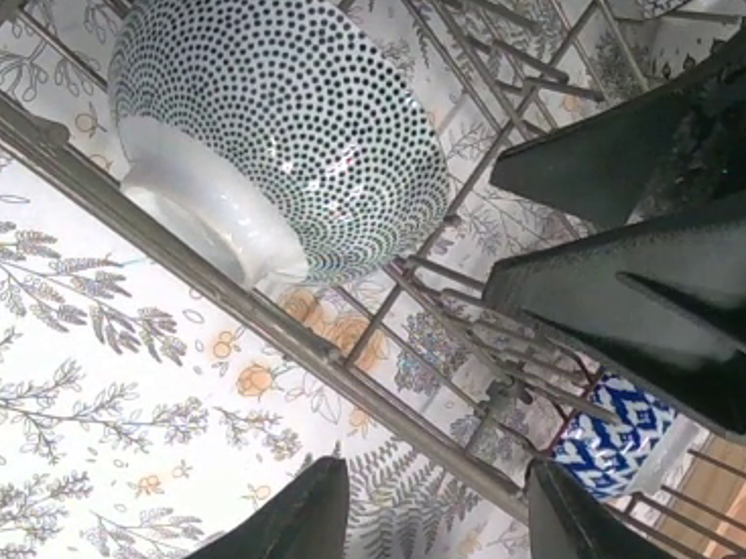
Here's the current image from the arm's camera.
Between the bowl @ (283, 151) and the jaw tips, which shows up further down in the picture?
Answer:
the jaw tips
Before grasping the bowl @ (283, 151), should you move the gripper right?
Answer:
no
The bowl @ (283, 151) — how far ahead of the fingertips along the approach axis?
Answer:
about 3.8 inches
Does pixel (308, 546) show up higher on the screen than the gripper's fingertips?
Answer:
no
